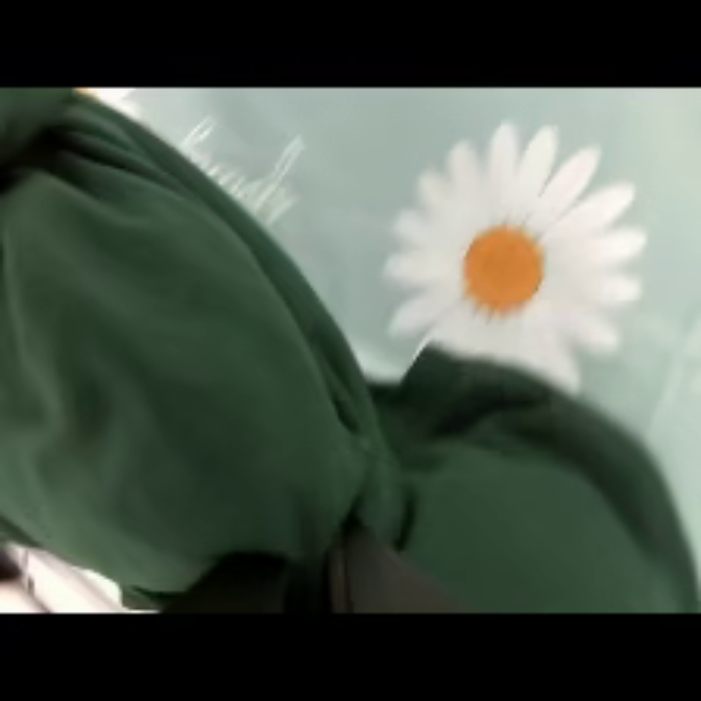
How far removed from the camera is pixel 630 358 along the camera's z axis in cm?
30.1

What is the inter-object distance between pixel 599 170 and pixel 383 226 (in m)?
0.102

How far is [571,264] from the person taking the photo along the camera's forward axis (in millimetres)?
309

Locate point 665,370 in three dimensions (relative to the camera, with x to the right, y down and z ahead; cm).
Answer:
(14.7, -0.8, 29.4)

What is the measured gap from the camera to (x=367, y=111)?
1.167ft

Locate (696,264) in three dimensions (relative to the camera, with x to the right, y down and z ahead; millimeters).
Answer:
(154, -50, 283)

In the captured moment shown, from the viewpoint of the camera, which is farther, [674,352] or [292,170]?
[292,170]

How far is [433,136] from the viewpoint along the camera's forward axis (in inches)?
13.35

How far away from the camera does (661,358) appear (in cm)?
29.4

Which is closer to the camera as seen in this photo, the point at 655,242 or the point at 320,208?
the point at 655,242

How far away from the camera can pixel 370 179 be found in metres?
0.358

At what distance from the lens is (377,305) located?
14.40 inches

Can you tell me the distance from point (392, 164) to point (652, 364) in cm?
15.2

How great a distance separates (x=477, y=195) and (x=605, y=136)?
5.7 cm

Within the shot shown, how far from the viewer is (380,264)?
1.187 feet

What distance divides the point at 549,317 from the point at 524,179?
62 millimetres

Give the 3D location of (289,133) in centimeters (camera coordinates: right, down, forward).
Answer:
(-0.8, -13.6, 38.0)

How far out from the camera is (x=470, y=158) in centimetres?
33.0

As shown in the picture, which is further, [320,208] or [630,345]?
[320,208]

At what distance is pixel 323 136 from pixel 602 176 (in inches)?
5.52

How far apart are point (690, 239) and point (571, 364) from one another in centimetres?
6.7
